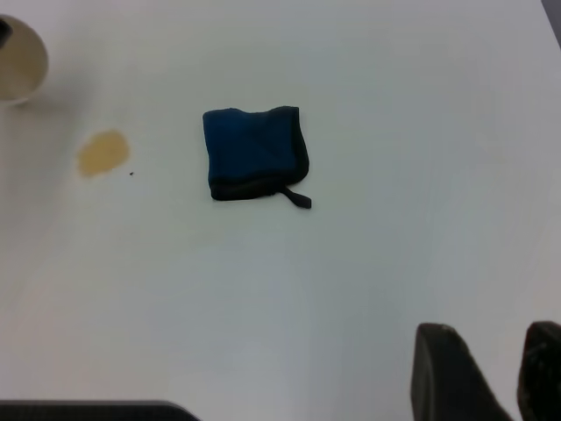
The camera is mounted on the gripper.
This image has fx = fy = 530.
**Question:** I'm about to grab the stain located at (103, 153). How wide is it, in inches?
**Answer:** approximately 2.3 inches

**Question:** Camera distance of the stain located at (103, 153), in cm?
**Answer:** approximately 60.6 centimeters

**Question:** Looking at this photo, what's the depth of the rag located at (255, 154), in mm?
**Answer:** approximately 573 millimeters

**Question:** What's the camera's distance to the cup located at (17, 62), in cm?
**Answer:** approximately 56.3 centimeters

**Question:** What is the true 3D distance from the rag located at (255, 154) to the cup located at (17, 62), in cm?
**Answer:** approximately 26.6 centimeters

